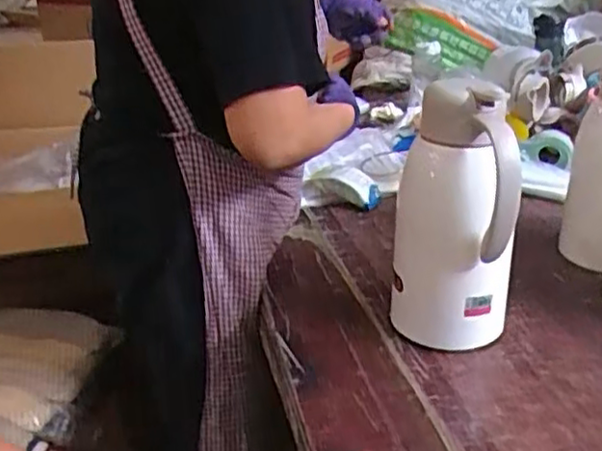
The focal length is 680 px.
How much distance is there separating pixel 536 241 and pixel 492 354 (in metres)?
0.318

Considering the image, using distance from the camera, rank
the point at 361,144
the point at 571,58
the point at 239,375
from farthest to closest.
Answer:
the point at 571,58, the point at 361,144, the point at 239,375

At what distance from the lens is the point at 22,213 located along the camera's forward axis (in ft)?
3.651

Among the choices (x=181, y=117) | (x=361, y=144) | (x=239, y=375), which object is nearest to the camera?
(x=181, y=117)

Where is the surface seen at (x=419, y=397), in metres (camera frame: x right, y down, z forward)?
(0.120, 0.174, 0.686)

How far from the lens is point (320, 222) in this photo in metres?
1.054

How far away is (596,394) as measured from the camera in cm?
68.9

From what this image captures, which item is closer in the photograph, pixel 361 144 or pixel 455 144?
pixel 455 144

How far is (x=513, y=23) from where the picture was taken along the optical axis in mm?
1943

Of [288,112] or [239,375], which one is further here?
[239,375]

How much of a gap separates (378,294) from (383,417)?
23.1cm

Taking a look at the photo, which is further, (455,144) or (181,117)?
(181,117)

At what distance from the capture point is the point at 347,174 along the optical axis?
1.091 metres

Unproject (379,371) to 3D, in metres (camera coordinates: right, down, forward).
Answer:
(0.085, 0.158, 0.735)

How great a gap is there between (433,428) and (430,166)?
0.881ft

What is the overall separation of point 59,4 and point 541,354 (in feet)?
4.250

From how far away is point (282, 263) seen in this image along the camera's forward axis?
91.4 centimetres

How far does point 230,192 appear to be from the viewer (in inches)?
32.70

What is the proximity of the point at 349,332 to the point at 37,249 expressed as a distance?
0.559m

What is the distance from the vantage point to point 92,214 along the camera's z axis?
1005 millimetres

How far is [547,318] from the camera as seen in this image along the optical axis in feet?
2.691

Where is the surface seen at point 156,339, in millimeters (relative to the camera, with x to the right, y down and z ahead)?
(-228, 181, 1101)

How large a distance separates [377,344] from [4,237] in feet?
2.194
